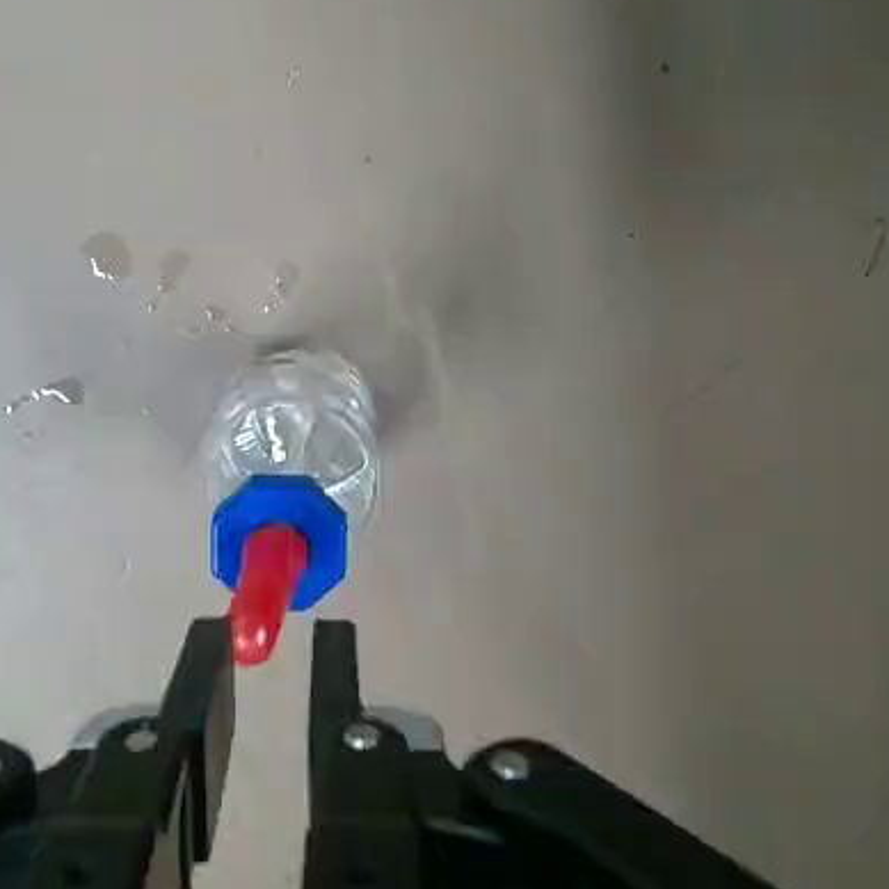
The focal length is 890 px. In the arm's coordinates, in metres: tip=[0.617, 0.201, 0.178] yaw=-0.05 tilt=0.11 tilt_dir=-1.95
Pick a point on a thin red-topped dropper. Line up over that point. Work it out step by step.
Thin red-topped dropper: pixel (273, 556)
Going straight down, the gripper lands at: (300, 516)
Gap right in the image ~ -0.006 m
Gap up in the image ~ -0.003 m
Image right, in the arm's axes = (cos(yaw), sin(yaw)) = (cos(-0.05), sin(-0.05)) = (0.999, -0.050)
Image up, in the arm's axes = (-sin(yaw), cos(yaw)) = (0.050, 0.999)
Move = gap right * image right + gap up * image up = -0.006 * (0.999, -0.050) + (-0.003) * (0.050, 0.999) = (-0.006, -0.003) m
Goal = tip + move = (0.617, 0.201) + (-0.006, -0.003) = (0.611, 0.198) m
Length of the move = sqrt((-0.006)**2 + (-0.003)**2) = 0.007 m
Lined up before moving (within 0.02 m)? 0.007 < 0.02, so yes
